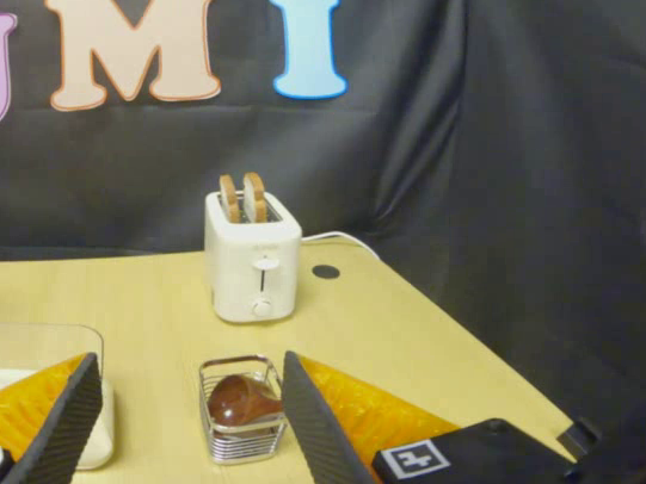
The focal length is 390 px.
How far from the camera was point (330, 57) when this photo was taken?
720 millimetres

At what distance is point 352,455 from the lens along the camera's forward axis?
0.083 m

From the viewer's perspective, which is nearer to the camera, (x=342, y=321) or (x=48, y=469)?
(x=48, y=469)

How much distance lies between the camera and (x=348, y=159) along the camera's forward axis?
2.705 ft

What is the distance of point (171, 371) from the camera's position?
1.376 ft

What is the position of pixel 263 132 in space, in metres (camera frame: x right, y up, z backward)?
(-0.113, 0.248, -0.732)

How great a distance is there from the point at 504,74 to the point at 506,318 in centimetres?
64.7

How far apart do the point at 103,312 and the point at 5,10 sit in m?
0.682

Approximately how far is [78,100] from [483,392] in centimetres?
85.3

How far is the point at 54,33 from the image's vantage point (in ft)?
1.545

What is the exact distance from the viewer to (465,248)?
95.9cm

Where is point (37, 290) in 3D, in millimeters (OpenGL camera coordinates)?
(-462, -106, -501)

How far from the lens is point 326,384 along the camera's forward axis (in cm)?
12.7

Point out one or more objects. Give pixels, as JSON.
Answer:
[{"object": "spoon", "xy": [239, 398]}]

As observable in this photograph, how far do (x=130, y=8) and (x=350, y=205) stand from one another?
2.187 ft

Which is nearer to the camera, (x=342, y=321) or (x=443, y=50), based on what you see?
(x=342, y=321)

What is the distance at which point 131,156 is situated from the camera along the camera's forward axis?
642 mm

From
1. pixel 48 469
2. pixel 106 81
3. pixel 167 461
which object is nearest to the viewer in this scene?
pixel 48 469
